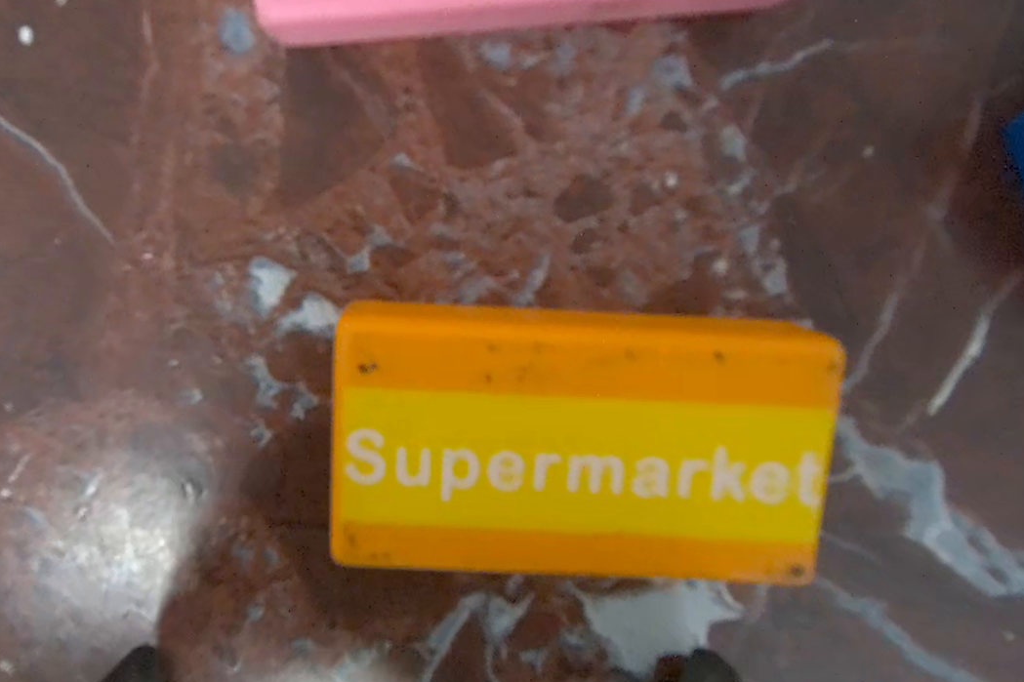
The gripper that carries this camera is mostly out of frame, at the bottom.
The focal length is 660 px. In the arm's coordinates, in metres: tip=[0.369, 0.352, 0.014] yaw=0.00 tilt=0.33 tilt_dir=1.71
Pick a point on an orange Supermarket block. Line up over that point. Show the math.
Orange Supermarket block: pixel (584, 446)
Going straight down, the gripper lands at: (408, 662)
Offset right in the picture ≈ 0.021 m
Offset up in the picture ≈ 0.037 m
Picture right, in the arm's axes = (cos(yaw), sin(yaw)) = (cos(0.00), sin(0.00)) = (1.000, 0.000)
Picture up, in the arm's axes = (-sin(yaw), cos(yaw)) = (0.000, 1.000)
Move = offset right × picture right + offset up × picture up = 0.021 × (1.000, 0.000) + 0.037 × (0.000, 1.000) = (0.021, 0.037) m
Target = tip + move = (0.369, 0.352) + (0.021, 0.037) = (0.390, 0.389) m
Distance to move = √(0.021² + 0.037²) = 0.043 m
Lined up before the move (within 0.02 m)? 0.043 ≥ 0.02, so no
